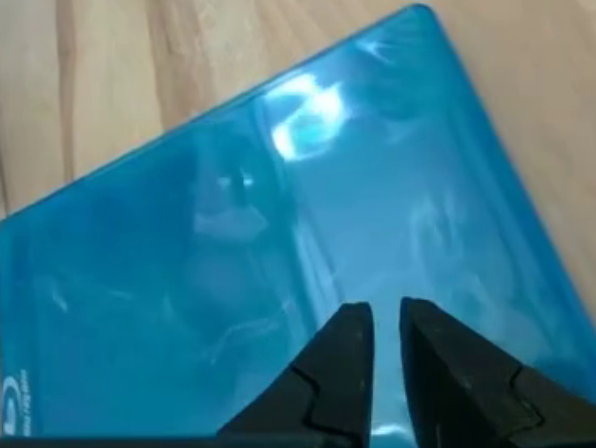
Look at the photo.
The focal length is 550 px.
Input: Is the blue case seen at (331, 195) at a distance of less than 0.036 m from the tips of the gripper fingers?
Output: no
